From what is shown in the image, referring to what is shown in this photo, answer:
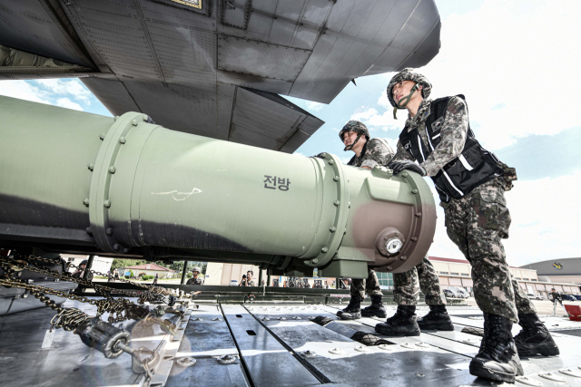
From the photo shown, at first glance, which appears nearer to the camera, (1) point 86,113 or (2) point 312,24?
(1) point 86,113

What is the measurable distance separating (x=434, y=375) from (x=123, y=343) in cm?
134

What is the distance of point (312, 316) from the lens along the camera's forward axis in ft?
9.23

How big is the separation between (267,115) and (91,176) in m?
2.76

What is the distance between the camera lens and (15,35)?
234 centimetres

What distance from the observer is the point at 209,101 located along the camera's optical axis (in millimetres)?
3623

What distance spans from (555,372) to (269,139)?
3704mm

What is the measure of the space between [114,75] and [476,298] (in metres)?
4.11

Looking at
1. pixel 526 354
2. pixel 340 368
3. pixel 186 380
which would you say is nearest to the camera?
pixel 186 380

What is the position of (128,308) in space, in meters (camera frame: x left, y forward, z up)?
(1.04, 1.68, -0.74)

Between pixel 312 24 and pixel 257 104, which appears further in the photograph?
pixel 257 104

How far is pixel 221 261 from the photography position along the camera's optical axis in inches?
84.1

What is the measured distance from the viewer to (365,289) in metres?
3.24

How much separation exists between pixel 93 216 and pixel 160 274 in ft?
137

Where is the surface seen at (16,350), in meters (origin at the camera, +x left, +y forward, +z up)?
(1.23, 1.18, -0.71)

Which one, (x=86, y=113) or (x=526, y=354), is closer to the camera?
(x=86, y=113)

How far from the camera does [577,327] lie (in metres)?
2.94

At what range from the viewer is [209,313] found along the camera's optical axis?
2.61 m

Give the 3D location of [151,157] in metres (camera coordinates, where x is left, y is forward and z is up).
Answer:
(0.67, 1.26, 0.17)

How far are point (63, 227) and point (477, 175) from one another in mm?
2360

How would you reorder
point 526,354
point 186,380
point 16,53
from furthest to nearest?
point 16,53, point 526,354, point 186,380

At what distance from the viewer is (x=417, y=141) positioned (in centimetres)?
220

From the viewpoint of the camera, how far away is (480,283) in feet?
5.08
